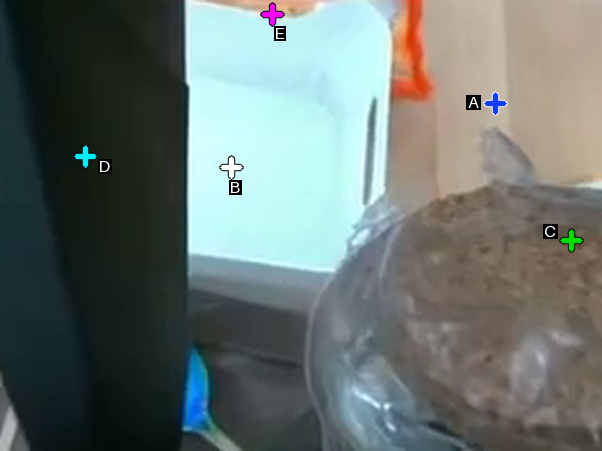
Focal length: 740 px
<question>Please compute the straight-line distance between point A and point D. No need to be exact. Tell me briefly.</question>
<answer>I'd say 41 cm.</answer>
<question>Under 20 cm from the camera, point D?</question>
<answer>Yes.</answer>
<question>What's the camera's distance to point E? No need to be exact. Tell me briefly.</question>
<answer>Looks like 39 cm.</answer>
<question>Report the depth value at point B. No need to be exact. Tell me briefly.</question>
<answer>The depth is 40 cm.</answer>
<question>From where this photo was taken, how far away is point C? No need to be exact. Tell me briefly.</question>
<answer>Point C sits about 7 cm away.</answer>
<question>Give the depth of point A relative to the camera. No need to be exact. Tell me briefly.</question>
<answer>Approximately 45 cm.</answer>
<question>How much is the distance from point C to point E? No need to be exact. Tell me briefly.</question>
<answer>Roughly 34 cm.</answer>
